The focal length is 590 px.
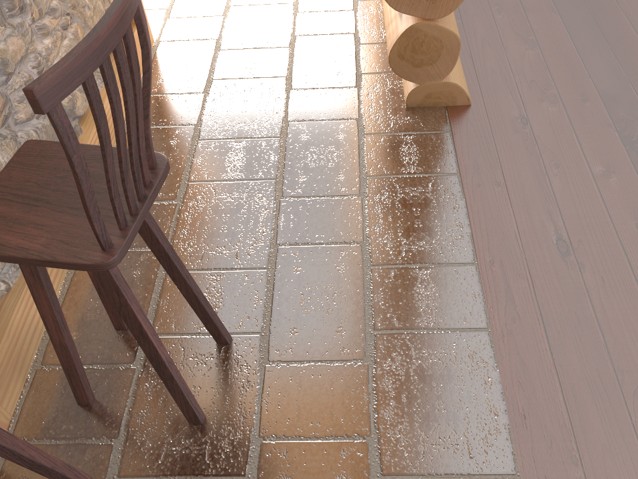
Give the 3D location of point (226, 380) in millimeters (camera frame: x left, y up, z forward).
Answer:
(317, -486, 2052)

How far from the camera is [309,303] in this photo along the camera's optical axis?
2.24m

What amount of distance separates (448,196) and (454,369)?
0.84 meters

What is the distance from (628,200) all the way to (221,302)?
68.3 inches

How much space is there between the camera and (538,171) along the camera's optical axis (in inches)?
104

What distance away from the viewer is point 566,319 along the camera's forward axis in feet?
6.97

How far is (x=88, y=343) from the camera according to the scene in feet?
7.19

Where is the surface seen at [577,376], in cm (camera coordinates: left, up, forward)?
(-87, -46, 198)

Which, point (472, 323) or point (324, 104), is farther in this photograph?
point (324, 104)

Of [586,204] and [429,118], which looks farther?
[429,118]

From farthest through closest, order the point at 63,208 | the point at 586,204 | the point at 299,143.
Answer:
the point at 299,143
the point at 586,204
the point at 63,208

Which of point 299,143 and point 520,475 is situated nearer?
point 520,475

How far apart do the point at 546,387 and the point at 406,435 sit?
50 cm

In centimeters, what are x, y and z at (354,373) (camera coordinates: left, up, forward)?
(-12, -46, 204)

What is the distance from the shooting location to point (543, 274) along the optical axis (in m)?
2.26

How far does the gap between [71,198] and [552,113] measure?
2.33m

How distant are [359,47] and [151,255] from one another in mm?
1760

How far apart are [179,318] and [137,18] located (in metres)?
1.27

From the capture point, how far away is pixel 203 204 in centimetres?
263

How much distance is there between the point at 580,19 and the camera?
3454mm

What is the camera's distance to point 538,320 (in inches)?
83.9

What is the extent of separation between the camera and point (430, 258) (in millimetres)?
2350

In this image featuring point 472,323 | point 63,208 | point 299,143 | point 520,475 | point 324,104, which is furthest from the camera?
point 324,104
